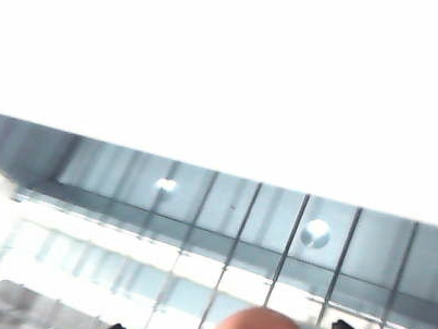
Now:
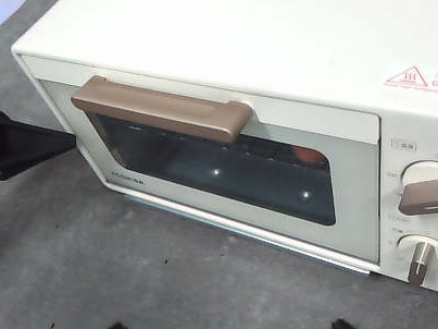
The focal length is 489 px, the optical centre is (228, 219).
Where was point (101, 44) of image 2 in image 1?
out of view
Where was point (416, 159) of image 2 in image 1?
out of view
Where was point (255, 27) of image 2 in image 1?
out of view
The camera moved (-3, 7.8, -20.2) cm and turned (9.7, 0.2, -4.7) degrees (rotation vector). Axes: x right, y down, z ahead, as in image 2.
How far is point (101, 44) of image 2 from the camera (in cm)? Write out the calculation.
Same point in image 1: out of view, so can't triangulate
Depth by eye ≈ 35.5 cm
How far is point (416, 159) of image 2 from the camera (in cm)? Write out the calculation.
Same point in image 1: out of view, so can't triangulate
Depth by eye ≈ 27.3 cm
